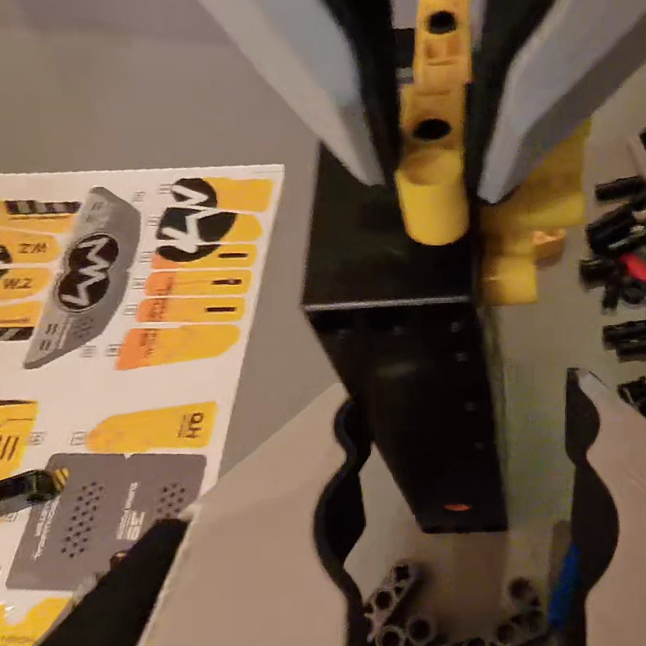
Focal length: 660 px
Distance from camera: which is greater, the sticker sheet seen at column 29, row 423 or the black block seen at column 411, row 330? The sticker sheet.
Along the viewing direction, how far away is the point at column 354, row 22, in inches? 2.3 in.
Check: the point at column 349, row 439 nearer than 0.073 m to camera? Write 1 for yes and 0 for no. 0
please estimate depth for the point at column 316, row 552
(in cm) 8.5 cm.
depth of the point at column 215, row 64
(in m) 0.318 m.
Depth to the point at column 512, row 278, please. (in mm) 95 mm.
